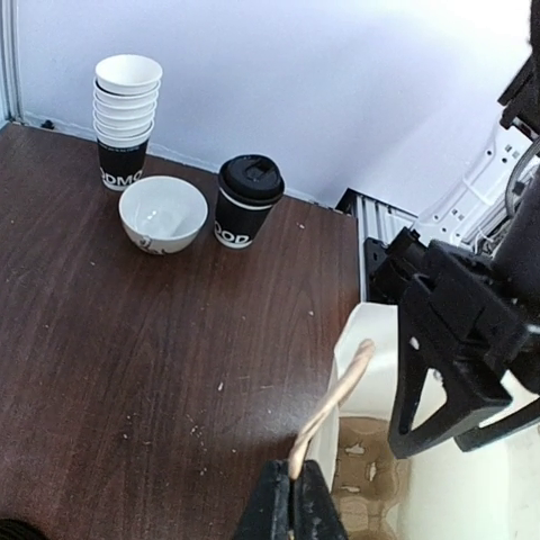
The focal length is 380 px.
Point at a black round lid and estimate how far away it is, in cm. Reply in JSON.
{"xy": [252, 177], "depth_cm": 47.0}
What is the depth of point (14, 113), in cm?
56.8
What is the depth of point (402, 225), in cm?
72.2
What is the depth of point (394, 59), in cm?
50.3
